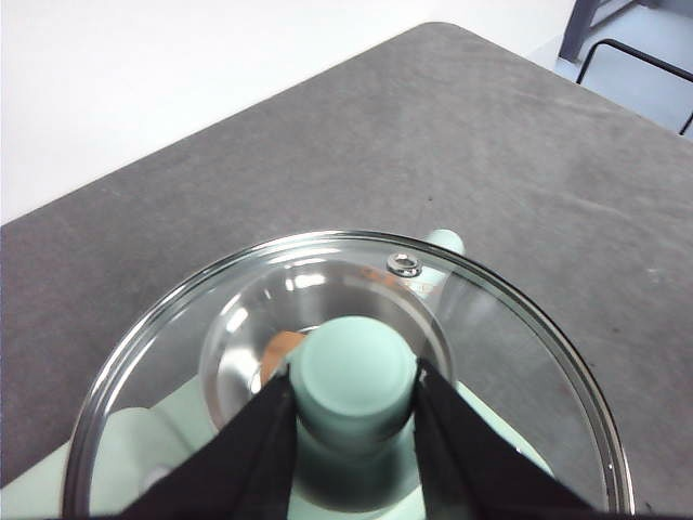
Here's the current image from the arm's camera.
Can you tell how far the spot at column 295, row 218 is from the camera? Tell me briefly.
Looks like 56.4 centimeters.
Can you tell how far the spot at column 240, row 303 is from the camera? Tell me briefly.
Looks like 17.7 centimeters.
Can you tell how far the spot at column 487, row 323 is from the camera? Tell me briefly.
Looks like 17.6 centimeters.
Can you tell how far the spot at column 66, row 51 is from the camera? Tell me briefly.
Looks like 48.0 centimeters.
Can you tell how far the spot at column 231, row 238 is from the camera? Tell me briefly.
Looks like 53.9 centimeters.
Can you tell how far the spot at column 560, row 494 is from the camera? Tell me briefly.
Looks like 6.9 centimeters.
